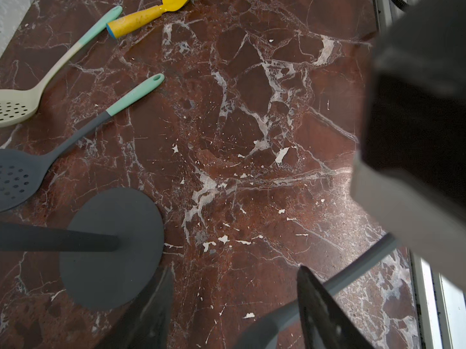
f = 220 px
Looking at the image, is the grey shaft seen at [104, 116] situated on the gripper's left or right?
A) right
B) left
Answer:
B
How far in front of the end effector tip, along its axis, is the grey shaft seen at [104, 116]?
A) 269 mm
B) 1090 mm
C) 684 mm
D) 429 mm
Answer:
A
